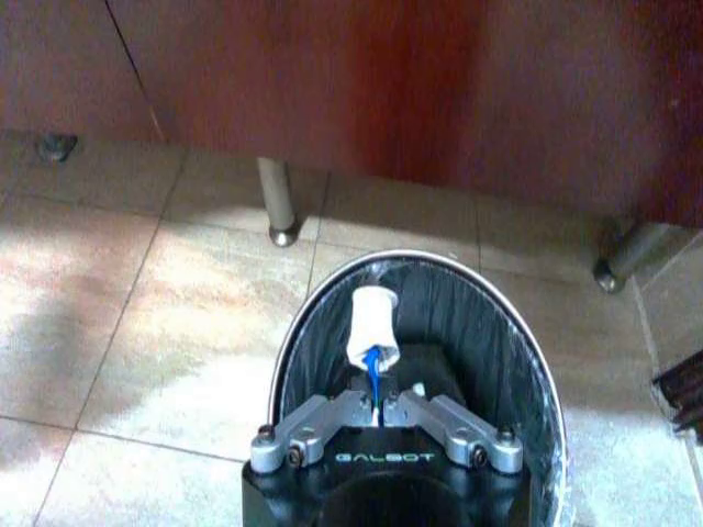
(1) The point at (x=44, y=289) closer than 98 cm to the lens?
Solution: yep
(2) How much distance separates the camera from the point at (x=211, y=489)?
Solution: Somewhere near 51.4 cm.
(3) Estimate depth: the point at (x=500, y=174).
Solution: Depth: 46.5 cm.
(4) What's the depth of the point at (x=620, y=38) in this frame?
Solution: The depth is 34.1 cm.
